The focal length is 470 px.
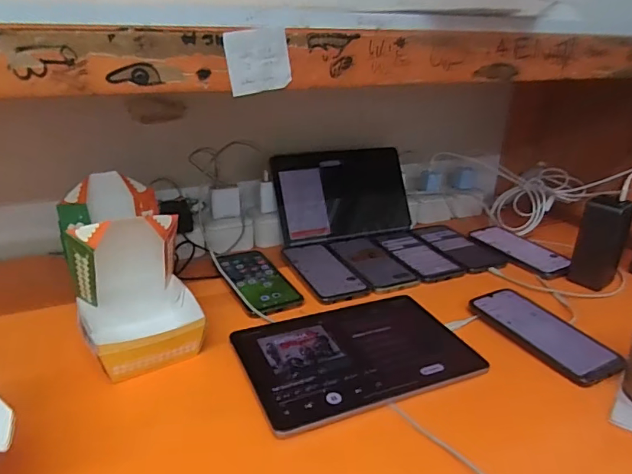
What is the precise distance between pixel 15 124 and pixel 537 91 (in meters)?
1.059

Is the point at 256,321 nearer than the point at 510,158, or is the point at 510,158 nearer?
the point at 256,321

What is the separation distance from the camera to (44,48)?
376mm

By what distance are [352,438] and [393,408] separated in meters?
0.055

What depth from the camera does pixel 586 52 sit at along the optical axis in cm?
59.7

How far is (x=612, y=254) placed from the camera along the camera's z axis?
65.7cm

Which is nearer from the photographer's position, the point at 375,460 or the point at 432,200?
the point at 375,460

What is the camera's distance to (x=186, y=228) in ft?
2.434

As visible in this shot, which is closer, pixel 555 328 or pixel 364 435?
pixel 364 435

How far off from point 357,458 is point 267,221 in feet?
1.485

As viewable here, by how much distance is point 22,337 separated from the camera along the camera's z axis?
0.485 m

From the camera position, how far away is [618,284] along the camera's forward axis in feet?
2.260

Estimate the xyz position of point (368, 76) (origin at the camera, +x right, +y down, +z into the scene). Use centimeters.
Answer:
(5.6, -16.9, 49.8)

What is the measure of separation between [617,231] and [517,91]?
448mm

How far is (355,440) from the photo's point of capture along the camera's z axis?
0.425 meters

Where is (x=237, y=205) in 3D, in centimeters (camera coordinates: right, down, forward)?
(-12.9, -5.1, 77.7)

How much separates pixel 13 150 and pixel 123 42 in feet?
2.476

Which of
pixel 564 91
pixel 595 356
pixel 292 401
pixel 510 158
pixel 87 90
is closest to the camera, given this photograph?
pixel 87 90

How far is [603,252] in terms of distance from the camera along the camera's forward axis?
0.656m

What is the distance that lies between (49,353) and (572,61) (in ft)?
2.268

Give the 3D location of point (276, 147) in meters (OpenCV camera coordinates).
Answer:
(-0.071, -0.161, 0.851)

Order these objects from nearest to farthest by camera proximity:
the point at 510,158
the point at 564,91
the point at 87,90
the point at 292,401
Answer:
the point at 87,90, the point at 292,401, the point at 564,91, the point at 510,158

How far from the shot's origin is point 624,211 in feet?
2.084
